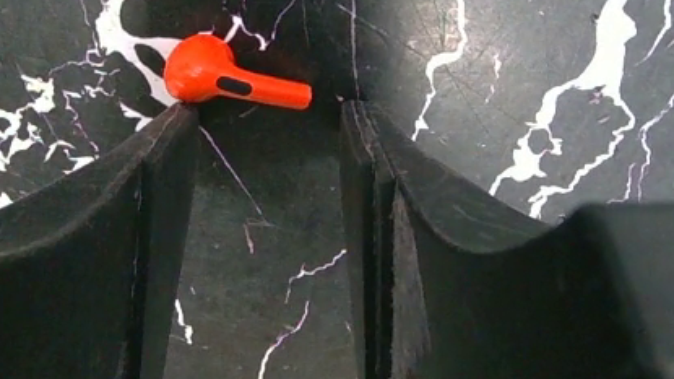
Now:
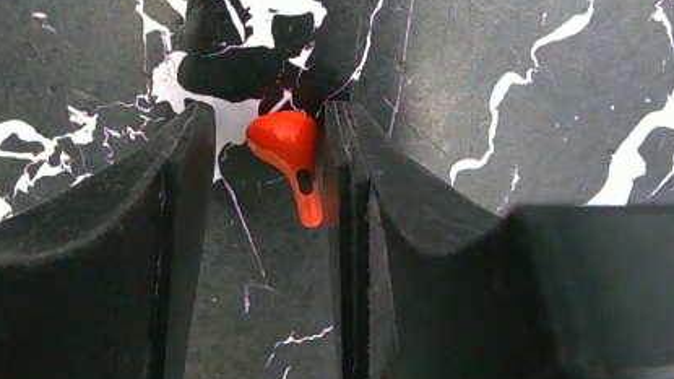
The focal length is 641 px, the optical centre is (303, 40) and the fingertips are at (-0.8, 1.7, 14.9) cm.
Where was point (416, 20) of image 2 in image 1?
out of view
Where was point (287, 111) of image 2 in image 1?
[241, 38]
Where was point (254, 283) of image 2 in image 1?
[252, 222]
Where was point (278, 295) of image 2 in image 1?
[279, 230]
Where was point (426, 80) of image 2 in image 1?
out of view
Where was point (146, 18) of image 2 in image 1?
out of view
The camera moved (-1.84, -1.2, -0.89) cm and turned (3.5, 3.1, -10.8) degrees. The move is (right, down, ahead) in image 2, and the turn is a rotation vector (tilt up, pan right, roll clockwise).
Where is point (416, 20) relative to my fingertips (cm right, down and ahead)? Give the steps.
Match in image 1: out of view, so can't triangulate
Depth ≈ 14.4 cm
Right of the camera = (x - centre x) * depth / focal length = (416 - 303) * 14.4 / 641 = 2.5 cm
Down from the camera = (y - centre y) * depth / focal length = (20 - 40) * 14.4 / 641 = -0.4 cm
Offset = (right, down, depth) - fingertips = (2.5, -0.4, 14.4) - (-0.8, 1.7, 14.9) = (3.3, -2.1, -0.5) cm
Between the fingers? no
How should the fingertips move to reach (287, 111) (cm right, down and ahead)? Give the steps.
Match in image 1: (241, 38)
Lens distortion: small
Corrected for the turn = (241, 38) rotated by (-3.5, -3.1, 10.8) degrees = (204, 62)
Parallax in x = 204 - 287 = -83 px
Pixels from centre = 204 - 303 = -99 px
Depth = (focal length * move right - pixels from centre * move ahead) / parallax = (641 * (-1.84) - (-99) * (-0.89)) / (-83) = (-1179.44 - 88.11) / (-83) = -1267.55 / (-83) = 15.3 cm
Right of the camera = (x - centre x) * depth / focal length = (287 - 303) * 15.3 / 641 = -0.4 cm
Down from the camera = (y - centre y) * depth / focal length = (111 - 40) * 15.3 / 641 = 1.7 cm
Offset = (right, down, depth) - fingertips = (-0.4, 1.7, 15.3) - (-0.8, 1.7, 14.9) = (0.4, 0.0, 0.4) cm
Between the fingers? yes
